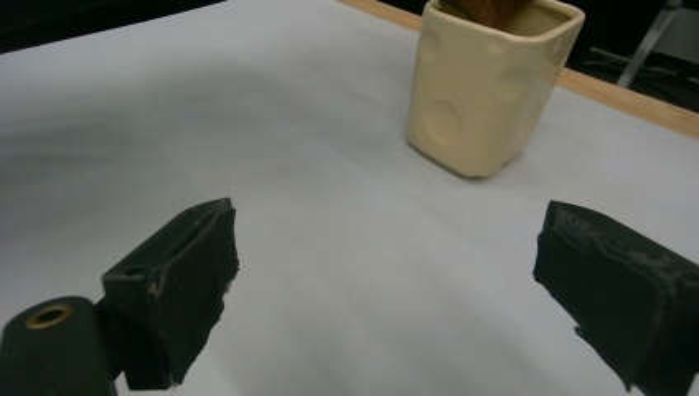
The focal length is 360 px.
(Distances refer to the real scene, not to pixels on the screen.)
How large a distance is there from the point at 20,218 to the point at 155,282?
0.865ft

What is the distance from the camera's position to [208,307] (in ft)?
0.249

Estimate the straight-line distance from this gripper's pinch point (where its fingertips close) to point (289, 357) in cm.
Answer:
10.9

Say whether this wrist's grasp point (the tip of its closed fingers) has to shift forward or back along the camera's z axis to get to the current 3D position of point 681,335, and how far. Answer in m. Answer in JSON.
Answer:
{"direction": "back", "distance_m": 0.054}

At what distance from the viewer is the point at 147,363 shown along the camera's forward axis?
6.3cm

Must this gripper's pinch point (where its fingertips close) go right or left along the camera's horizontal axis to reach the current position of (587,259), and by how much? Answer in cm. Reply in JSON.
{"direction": "right", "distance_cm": 4.1}

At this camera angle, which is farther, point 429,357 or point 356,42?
point 356,42

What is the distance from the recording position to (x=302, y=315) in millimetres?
197

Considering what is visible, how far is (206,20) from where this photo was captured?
47.9 centimetres

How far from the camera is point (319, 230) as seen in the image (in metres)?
0.239

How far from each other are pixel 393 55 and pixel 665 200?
29.3 centimetres

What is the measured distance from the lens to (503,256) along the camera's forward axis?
0.226 metres

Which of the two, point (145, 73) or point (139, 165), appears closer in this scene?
point (139, 165)

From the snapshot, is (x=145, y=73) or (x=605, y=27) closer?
(x=145, y=73)

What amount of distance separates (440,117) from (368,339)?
15.6 cm

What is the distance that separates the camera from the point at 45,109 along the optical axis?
0.331 meters

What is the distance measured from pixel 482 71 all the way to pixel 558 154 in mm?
134

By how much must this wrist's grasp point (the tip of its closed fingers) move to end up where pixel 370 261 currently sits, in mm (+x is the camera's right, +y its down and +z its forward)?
(4, 33, 110)

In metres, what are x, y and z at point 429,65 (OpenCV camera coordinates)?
(0.054, -0.088, 0.238)

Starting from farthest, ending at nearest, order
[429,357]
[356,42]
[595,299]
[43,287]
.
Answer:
[356,42]
[43,287]
[429,357]
[595,299]

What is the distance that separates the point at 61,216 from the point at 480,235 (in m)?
0.284

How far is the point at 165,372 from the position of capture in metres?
0.064

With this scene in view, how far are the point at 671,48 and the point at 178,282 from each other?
5.929ft

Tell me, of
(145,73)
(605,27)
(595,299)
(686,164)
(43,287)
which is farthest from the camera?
(605,27)

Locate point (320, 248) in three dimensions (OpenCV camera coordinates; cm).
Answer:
(-1.8, 3.2, 22.8)

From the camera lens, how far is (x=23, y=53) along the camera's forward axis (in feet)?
1.335

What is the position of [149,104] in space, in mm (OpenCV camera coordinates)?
(-190, -88, 340)
